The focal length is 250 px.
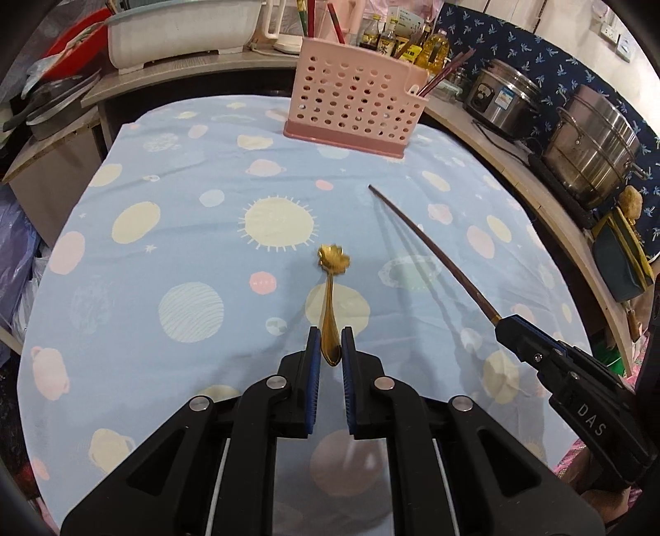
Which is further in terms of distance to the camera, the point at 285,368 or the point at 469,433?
the point at 285,368

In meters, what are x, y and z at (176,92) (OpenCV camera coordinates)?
(-0.350, -0.397, 0.393)

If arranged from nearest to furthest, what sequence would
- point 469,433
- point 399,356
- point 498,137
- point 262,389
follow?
point 469,433, point 262,389, point 399,356, point 498,137

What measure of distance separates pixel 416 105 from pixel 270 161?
0.712 feet

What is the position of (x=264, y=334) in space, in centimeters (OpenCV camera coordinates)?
(-4.3, 4.3, 15.8)

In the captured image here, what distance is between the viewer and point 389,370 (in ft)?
0.53

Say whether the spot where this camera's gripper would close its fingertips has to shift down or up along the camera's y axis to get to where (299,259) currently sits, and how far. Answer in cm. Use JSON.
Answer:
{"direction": "up", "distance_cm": 4.1}

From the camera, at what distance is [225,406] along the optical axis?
7.1 centimetres

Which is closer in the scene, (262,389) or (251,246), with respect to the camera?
(262,389)

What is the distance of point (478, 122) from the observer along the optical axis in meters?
0.62

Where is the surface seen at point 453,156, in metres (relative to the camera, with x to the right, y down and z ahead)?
(0.244, -0.223, 0.430)

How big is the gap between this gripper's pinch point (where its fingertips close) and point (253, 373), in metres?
0.06

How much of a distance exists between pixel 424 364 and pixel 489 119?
2.856 ft

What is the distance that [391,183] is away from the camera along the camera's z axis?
11.73 inches

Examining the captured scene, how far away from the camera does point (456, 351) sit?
182 mm

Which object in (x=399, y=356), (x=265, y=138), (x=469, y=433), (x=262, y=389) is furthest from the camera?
(x=265, y=138)

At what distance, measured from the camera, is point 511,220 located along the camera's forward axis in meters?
0.35

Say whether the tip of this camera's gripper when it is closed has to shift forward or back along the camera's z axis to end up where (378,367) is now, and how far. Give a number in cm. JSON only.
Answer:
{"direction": "back", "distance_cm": 4.0}

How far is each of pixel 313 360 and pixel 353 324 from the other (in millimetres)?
87

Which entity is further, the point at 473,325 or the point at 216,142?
the point at 216,142

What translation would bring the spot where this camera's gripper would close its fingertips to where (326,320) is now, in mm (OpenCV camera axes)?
(-3, 1, 40)

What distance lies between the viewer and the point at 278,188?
243 mm

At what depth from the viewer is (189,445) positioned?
0.05m

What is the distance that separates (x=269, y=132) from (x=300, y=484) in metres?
0.38

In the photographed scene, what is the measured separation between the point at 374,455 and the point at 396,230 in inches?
7.93

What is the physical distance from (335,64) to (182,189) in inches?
8.92

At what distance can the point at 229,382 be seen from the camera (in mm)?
134
